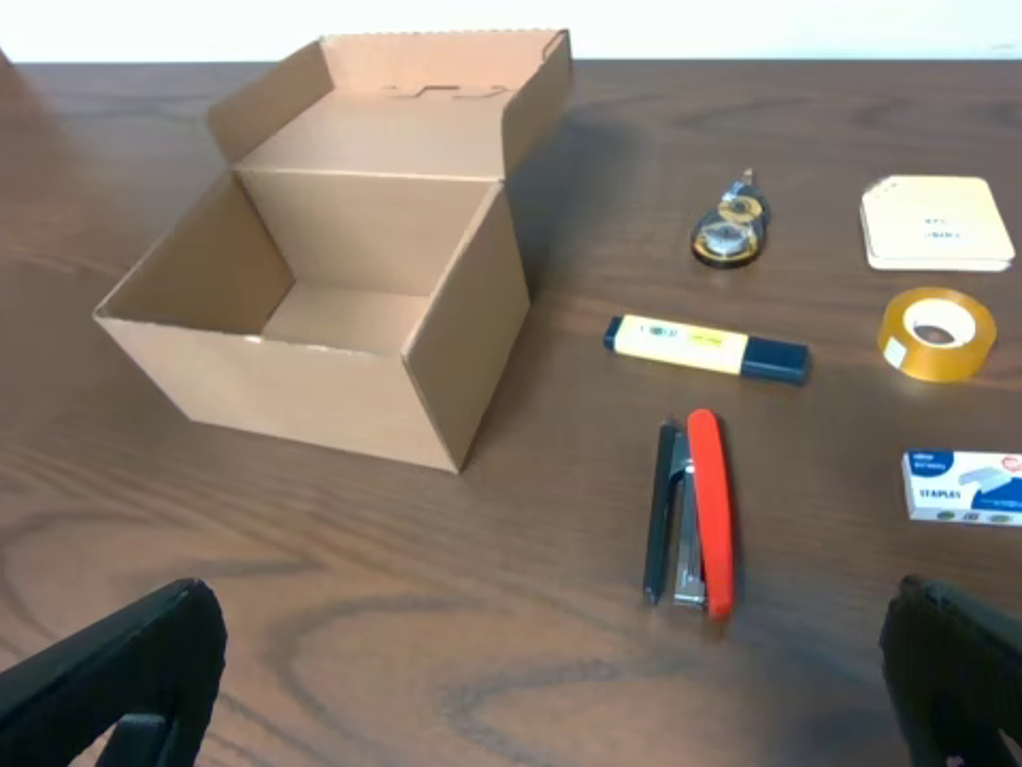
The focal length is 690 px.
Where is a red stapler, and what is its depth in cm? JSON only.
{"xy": [688, 476], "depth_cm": 34.2}
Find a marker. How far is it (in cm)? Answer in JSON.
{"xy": [669, 341], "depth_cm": 40.3}
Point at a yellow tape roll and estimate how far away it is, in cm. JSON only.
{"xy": [940, 331], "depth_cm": 37.5}
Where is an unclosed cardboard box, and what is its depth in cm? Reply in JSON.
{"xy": [316, 316], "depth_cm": 48.7}
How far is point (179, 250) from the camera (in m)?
0.412
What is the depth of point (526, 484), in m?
0.375
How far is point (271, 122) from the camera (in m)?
0.474
